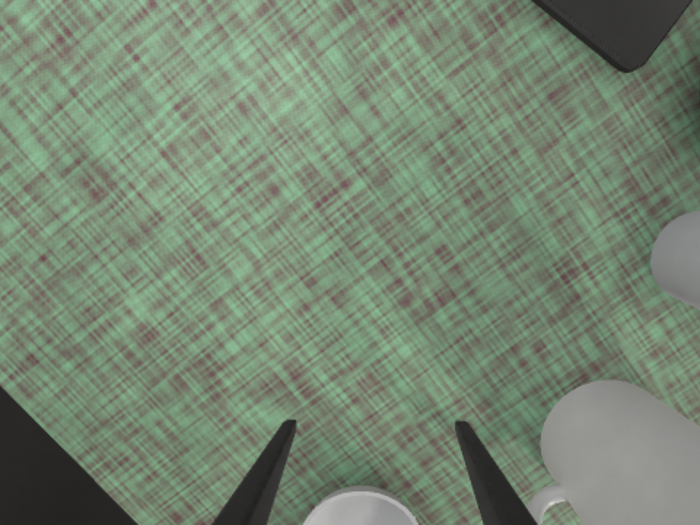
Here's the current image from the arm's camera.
Seen from the camera, the mug at 655,467 lies at a depth of 16.4 cm.
Seen from the camera, the spot at pixel 528,41 lies at a depth of 20.9 cm.
Seen from the camera, the spot at pixel 247,146 lies at a depth of 23.1 cm.
